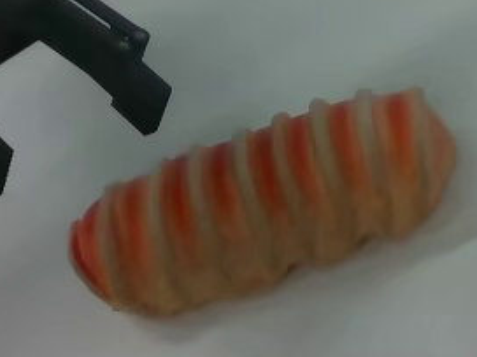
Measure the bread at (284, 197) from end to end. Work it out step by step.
Actual span ≈ 14.3 cm
Endpoints: (80, 276), (451, 133)
Apparent span = √((451 - 80)² + (276 - 133)²) = 398 px
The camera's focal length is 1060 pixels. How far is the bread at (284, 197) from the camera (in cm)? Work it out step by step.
Depth = focal length · actual span / apparent span = 1060 · 14.3 / 398 = 38.1 cm
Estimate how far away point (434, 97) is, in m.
0.43
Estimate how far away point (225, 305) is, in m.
0.39
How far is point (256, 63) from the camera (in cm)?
49.4
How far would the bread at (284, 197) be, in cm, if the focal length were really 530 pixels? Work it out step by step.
Depth = focal length · actual span / apparent span = 530 · 14.3 / 398 = 19.0 cm
